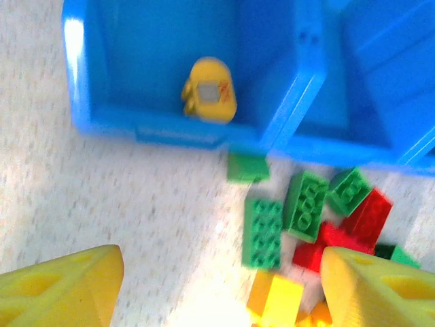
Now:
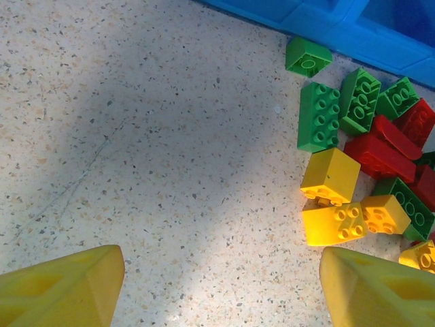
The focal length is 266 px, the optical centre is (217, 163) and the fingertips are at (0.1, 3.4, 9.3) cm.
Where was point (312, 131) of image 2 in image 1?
[252, 255]
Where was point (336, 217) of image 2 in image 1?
out of view
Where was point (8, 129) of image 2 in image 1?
out of view
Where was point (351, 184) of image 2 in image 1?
[294, 310]
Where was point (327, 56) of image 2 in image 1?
[265, 172]
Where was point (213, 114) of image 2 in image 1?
[148, 249]
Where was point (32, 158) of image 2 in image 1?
out of view
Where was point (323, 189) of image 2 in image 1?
[262, 320]
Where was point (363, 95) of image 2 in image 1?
[309, 199]
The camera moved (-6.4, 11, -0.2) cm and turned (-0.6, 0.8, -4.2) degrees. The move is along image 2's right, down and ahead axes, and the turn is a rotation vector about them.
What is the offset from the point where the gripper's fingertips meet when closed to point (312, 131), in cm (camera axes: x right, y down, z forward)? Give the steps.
Match in image 1: (252, 255)
Lens distortion: small
Without the rotation = (252, 255) rotated by (0.6, -0.8, 4.2) degrees = (241, 254)
Disparity in y = 254 - 131 = 123 px
Pixels from centre = 254 - 163 = 91 px
Depth = (focal length * move down - pixels from centre * move ahead) / disparity = (266 * 11 - 91 * (-0.2)) / 123 = (2926 - (-18.2)) / 123 = 2944.2 / 123 = 23.9 cm
Right of the camera = (x - centre x) * depth / focal length = (312 - 217) * 23.9 / 266 = 8.5 cm
Down from the camera = (y - centre y) * depth / focal length = (131 - 163) * 23.9 / 266 = -2.9 cm
Offset = (right, down, depth) - fingertips = (8.5, -2.9, 23.9) - (0.1, 3.4, 9.3) = (8.4, -6.3, 14.6) cm
Between the fingers? no
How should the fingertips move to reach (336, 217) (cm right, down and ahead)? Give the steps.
Match in image 1: out of view, so can't triangulate
Depth by eye ≈ 22.9 cm
Right of the camera ≈ 10.4 cm
Down from the camera ≈ 4.7 cm
Offset = (right, down, depth) - fingertips = (10.4, 4.7, 22.9) - (0.1, 3.4, 9.3) = (10.3, 1.3, 13.6) cm
Between the fingers? no
